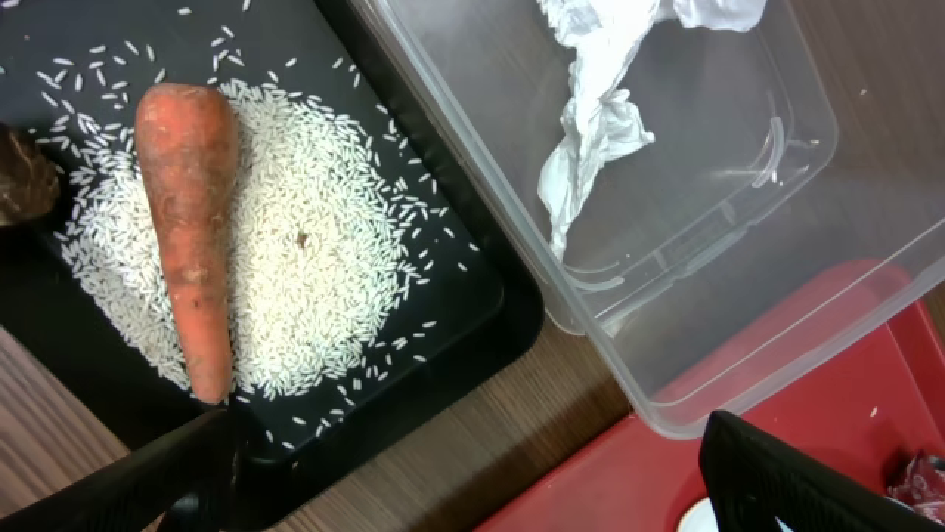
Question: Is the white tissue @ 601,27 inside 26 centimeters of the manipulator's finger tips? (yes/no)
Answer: Yes.

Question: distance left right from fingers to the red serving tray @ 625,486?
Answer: Right by 9.4 centimeters.

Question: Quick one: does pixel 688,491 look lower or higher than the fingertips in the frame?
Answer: Lower.

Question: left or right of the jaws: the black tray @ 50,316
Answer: Left.

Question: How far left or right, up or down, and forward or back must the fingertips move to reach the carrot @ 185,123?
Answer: Left by 11.1 centimeters, up by 4.1 centimeters, forward by 11.9 centimeters.

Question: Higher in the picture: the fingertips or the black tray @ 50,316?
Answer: The black tray @ 50,316.

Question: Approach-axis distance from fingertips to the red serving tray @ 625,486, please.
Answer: 13.4 centimeters.

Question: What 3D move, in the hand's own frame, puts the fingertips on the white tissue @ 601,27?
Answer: Right by 5.5 centimeters, up by 7.4 centimeters, forward by 15.7 centimeters.

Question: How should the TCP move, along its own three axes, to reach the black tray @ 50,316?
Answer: Left by 19.1 centimeters, down by 4.3 centimeters, forward by 11.2 centimeters.

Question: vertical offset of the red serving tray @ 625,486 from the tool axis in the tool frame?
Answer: Down by 17.9 centimeters.

